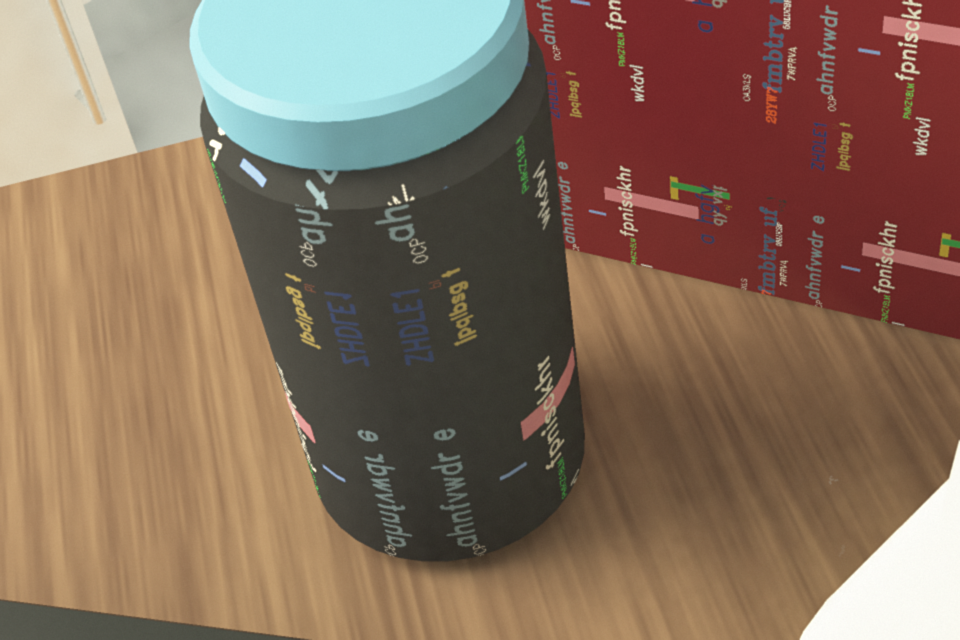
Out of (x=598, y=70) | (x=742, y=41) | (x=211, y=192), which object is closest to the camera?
(x=742, y=41)

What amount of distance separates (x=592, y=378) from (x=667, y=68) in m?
0.081

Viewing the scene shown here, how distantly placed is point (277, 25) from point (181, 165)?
0.198 m

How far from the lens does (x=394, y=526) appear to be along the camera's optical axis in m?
0.347

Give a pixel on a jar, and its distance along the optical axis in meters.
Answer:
(403, 256), 0.283 meters

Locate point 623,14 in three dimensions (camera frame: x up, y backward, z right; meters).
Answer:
(0.070, -0.358, 0.033)

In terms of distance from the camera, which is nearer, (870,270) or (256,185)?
(256,185)

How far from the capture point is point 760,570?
0.351 metres

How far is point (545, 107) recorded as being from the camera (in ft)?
0.957

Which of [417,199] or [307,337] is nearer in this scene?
[417,199]

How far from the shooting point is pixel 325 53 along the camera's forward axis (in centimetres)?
27.2

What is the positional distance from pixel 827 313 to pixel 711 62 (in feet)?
0.264

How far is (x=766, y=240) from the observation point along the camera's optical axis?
0.391 m

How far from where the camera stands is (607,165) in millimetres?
396

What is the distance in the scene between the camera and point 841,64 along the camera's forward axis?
343mm

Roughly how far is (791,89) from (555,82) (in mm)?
60

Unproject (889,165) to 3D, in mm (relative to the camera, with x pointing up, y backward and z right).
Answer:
(36, -357, 94)

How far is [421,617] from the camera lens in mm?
353
